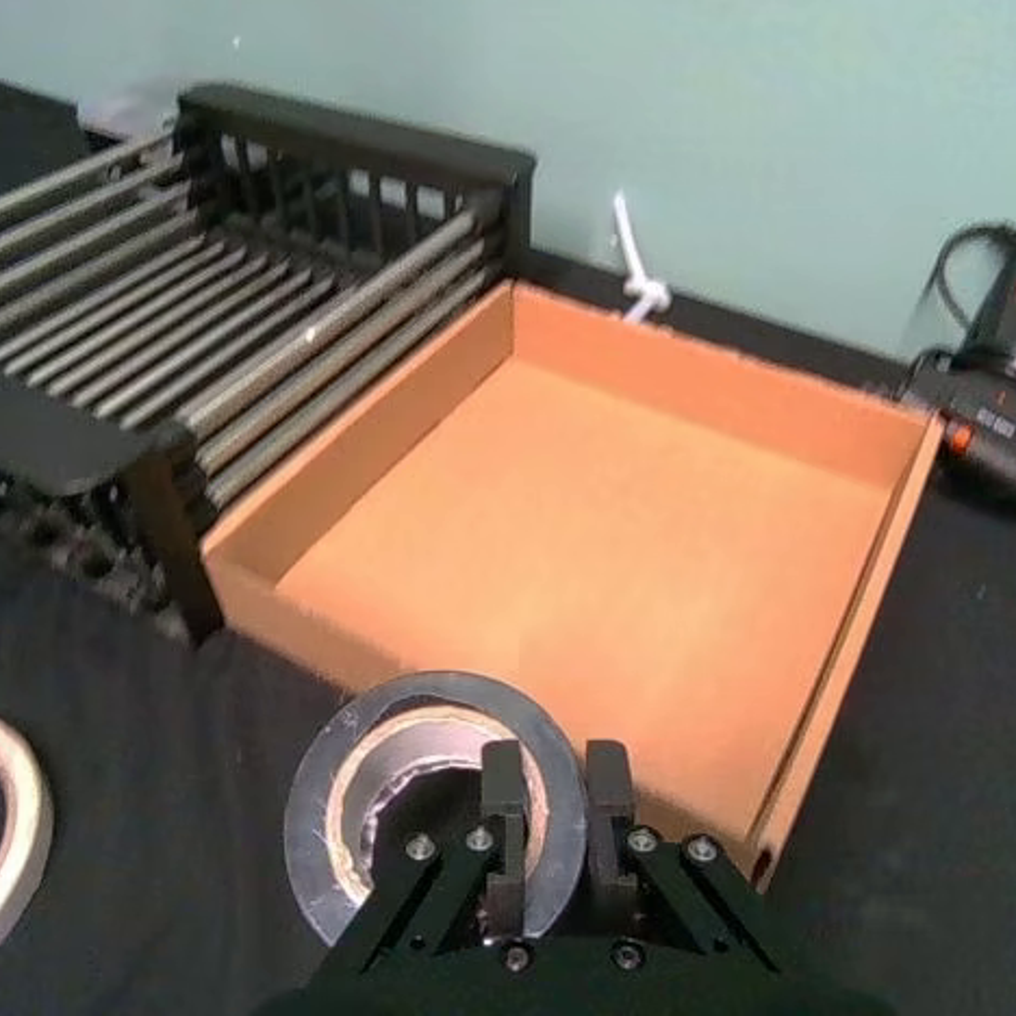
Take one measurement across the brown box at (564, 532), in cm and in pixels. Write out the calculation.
Physical size ≈ 19.9 cm
Endpoints: (321, 434), (858, 652)
Size in the image = √((858 − 321)² + (652 − 434)²) = 580 px
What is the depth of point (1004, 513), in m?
0.34
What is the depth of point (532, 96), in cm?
46.1
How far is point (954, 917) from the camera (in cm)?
23.2
